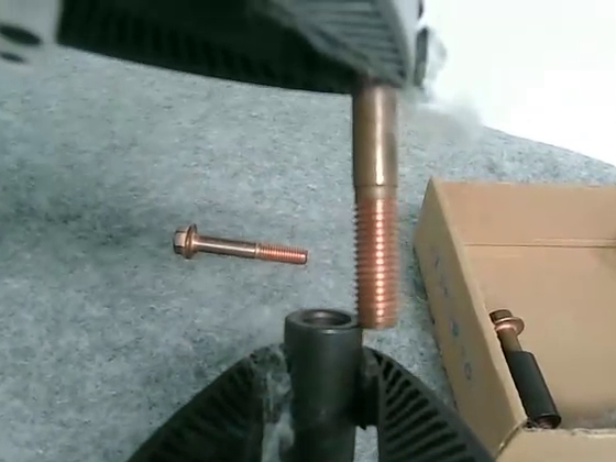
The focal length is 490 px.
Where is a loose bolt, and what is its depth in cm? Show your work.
Location: (240, 245)
Endpoints: (173, 240), (298, 247)
Span in pixels = sqrt((298 - 173)^2 + (247 - 240)^2) = 125 px
Real span: about 7.0 cm
Distance = focal length * real span / span in pixels = 490 * 7.0 / 125 = 27.4 cm
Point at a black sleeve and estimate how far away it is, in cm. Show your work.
Location: (322, 380)
Endpoints: (291, 391), (358, 393)
Span in pixels = sqrt((358 - 291)^2 + (393 - 391)^2) = 67 px
Real span: about 1.6 cm
Distance = focal length * real span / span in pixels = 490 * 1.6 / 67 = 11.7 cm
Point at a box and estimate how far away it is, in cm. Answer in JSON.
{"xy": [453, 297], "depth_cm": 24.0}
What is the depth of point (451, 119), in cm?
45.6
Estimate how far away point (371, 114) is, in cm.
10.2
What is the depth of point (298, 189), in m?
0.35
